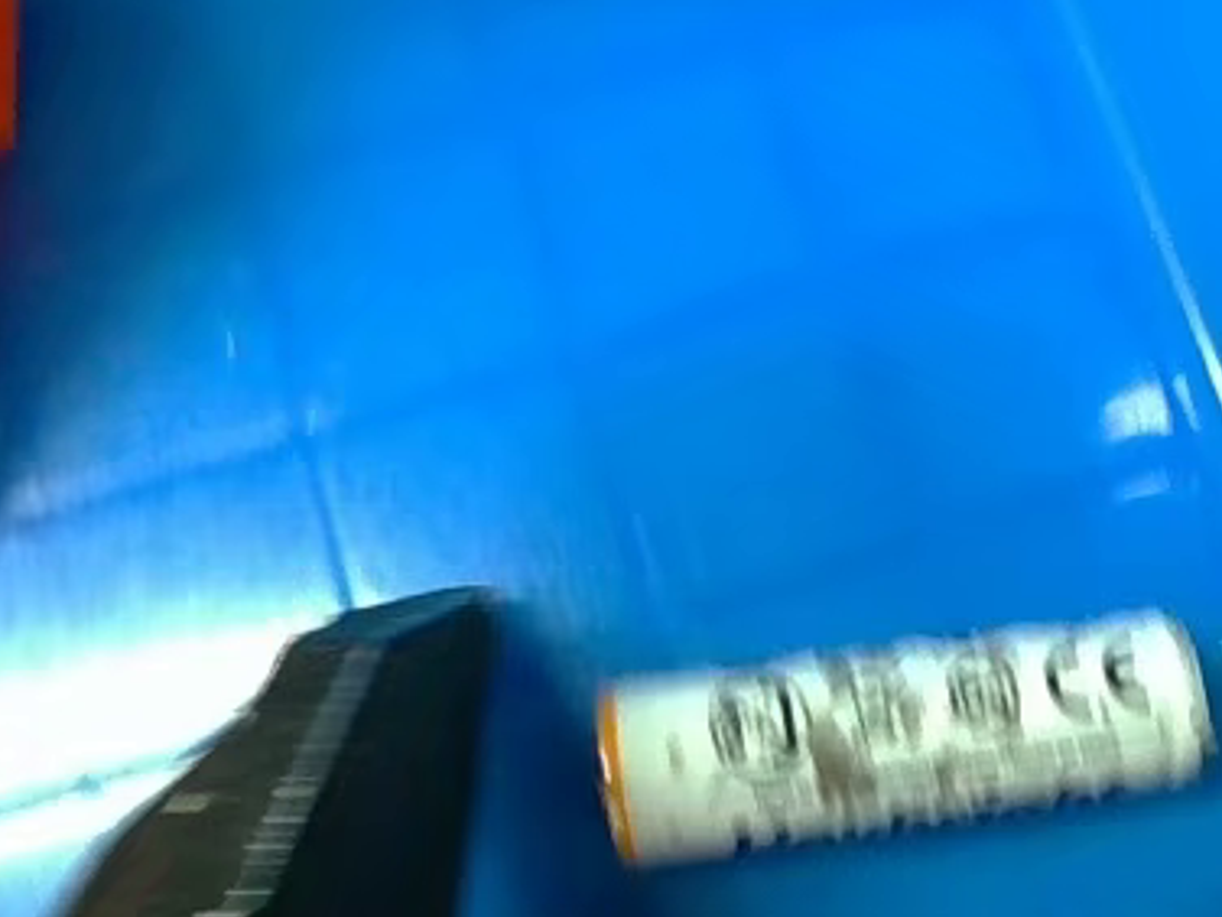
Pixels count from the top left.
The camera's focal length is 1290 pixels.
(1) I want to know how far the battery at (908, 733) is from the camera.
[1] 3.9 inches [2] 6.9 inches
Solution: 1
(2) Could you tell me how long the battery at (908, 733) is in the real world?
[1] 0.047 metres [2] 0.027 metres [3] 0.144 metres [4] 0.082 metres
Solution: 1
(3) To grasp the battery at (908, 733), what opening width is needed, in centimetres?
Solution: 1.4 centimetres
